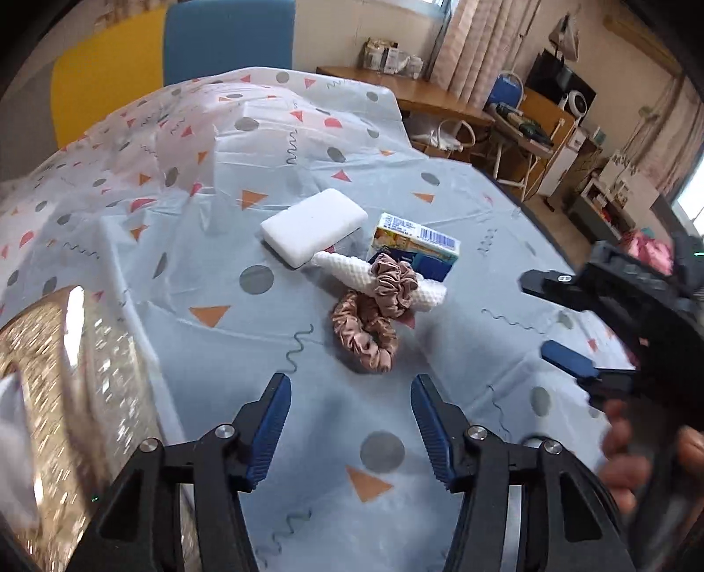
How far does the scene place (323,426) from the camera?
6.96 inches

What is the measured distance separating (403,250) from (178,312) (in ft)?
0.653

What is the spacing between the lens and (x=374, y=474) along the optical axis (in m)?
0.163

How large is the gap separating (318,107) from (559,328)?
593 mm

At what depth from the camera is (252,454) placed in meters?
0.064

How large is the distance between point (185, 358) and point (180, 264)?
0.086 metres

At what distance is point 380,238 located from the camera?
22.0cm

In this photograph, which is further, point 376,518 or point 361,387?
point 361,387

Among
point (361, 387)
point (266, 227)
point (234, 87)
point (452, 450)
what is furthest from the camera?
point (234, 87)

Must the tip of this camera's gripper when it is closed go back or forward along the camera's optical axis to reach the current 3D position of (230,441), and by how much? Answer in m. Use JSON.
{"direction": "back", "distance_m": 0.065}

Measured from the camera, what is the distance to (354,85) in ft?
1.606

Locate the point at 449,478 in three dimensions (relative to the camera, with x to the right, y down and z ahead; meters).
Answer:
(0.026, 0.045, 0.057)

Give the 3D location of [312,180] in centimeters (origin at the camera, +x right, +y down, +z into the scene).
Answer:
(-4.6, -15.7, 30.9)

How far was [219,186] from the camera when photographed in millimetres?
237

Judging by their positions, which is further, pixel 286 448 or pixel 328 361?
pixel 328 361

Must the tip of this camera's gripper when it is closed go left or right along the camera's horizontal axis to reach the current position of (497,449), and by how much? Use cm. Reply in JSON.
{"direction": "right", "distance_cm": 4.1}

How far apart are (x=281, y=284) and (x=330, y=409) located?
115mm

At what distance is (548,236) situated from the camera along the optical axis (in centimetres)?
37.6

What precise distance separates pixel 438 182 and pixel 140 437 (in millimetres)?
452

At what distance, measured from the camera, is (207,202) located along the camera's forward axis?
22.8cm

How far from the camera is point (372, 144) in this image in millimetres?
411

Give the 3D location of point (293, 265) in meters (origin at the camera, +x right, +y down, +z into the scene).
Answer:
(-0.051, -0.037, 0.237)

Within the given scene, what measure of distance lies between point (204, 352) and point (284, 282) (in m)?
0.092

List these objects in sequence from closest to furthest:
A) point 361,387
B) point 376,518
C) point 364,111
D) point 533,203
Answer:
point 376,518, point 361,387, point 364,111, point 533,203

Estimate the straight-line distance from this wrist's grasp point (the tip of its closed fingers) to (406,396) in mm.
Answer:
87

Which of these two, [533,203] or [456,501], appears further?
[533,203]

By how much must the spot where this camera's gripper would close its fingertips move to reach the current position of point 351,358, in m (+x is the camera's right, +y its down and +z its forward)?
(0.001, 0.005, 0.077)
